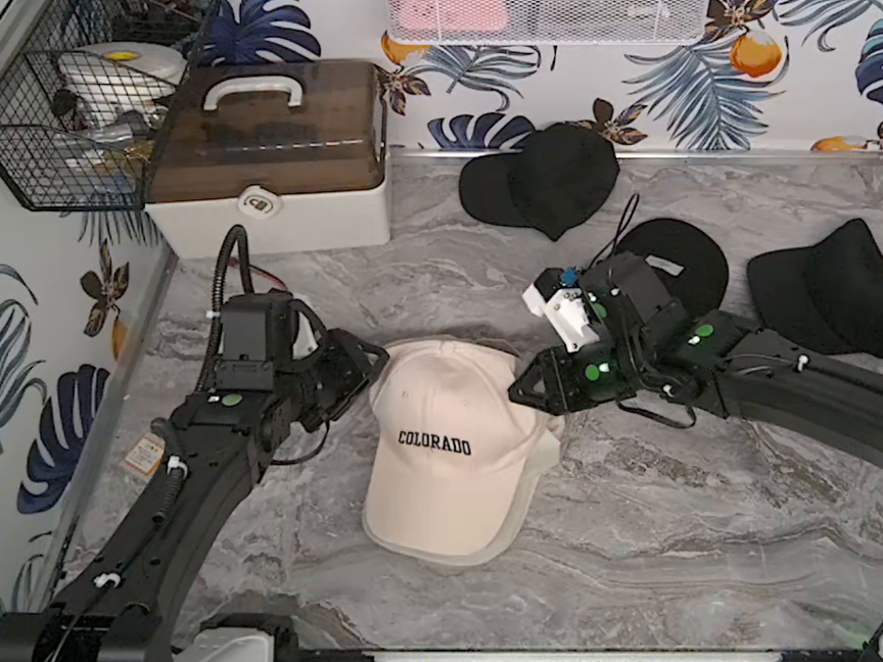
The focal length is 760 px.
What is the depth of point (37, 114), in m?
0.808
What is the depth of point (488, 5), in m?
0.897
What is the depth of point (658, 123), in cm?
123.3
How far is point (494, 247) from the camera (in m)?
1.131
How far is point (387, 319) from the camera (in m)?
1.048
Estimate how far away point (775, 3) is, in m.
1.052
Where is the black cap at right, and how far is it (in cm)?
(841, 292), 103.0 cm
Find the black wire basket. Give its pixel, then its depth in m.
(75, 105), 0.853 m
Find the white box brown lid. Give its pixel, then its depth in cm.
(252, 152), 112.6 cm
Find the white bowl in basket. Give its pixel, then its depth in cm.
(132, 86), 81.8 cm
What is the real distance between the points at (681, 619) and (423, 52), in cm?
81.5
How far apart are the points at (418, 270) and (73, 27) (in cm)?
53.1
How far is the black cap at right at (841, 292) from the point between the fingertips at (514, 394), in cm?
49.4
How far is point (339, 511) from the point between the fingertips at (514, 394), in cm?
25.6
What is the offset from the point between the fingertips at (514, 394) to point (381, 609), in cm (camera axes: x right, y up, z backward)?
-14.2, -22.8, 1.1
